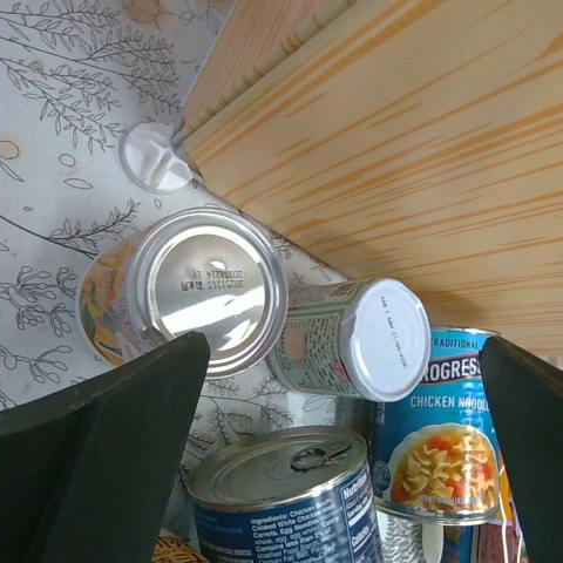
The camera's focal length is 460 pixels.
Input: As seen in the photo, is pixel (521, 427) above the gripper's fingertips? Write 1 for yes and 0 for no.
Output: 0
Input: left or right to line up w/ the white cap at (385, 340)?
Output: right
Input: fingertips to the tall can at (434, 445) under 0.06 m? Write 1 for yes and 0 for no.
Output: 0
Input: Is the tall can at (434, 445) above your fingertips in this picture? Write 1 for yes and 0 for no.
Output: 0
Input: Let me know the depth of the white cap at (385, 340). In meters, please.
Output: 0.238 m
